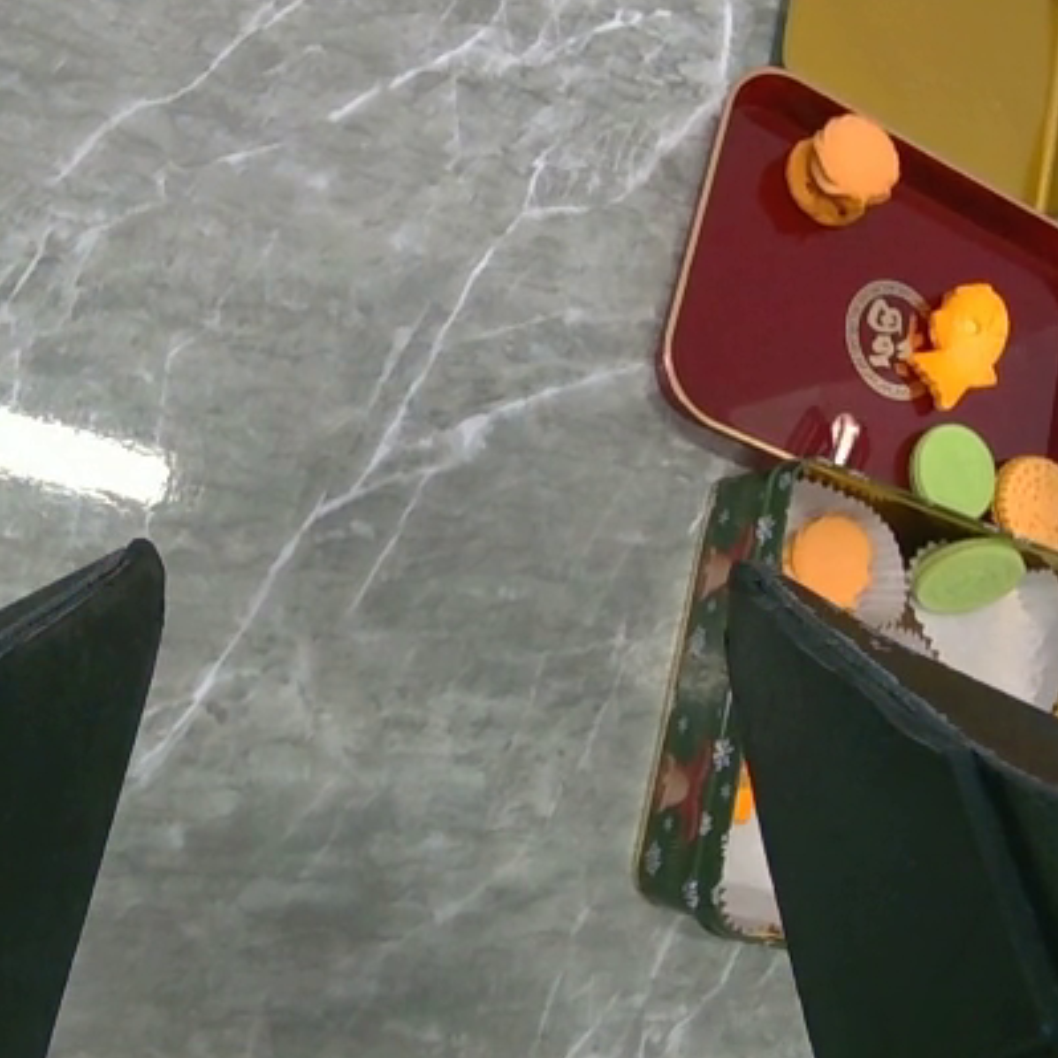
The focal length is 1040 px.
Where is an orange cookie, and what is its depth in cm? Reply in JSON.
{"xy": [1035, 507], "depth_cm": 46.6}
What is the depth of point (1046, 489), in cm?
47.0
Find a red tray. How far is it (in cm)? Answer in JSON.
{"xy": [778, 340], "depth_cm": 44.6}
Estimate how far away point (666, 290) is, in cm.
43.4
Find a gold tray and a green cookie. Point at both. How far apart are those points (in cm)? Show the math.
Gold tray: pixel (942, 11), depth: about 51.7 cm
Green cookie: pixel (971, 574), depth: about 42.4 cm
Difference across the image: about 27.3 cm
Depth difference = 51.7 - 42.4 = 9.3 cm
Total distance = sqrt(difference across the image^2 + depth difference^2) = sqrt(27.3^2 + 9.3^2) = 28.8 cm
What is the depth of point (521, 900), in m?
0.371
